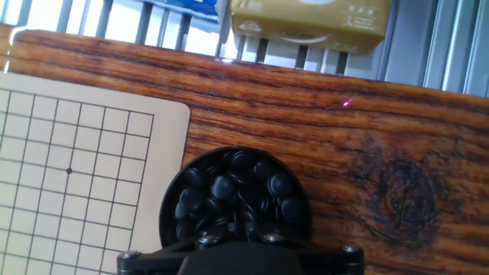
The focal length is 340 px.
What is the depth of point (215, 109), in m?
0.350
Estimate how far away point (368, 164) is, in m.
0.343
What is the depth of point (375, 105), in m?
0.342
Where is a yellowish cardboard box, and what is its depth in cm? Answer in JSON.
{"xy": [341, 25], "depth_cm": 28.8}
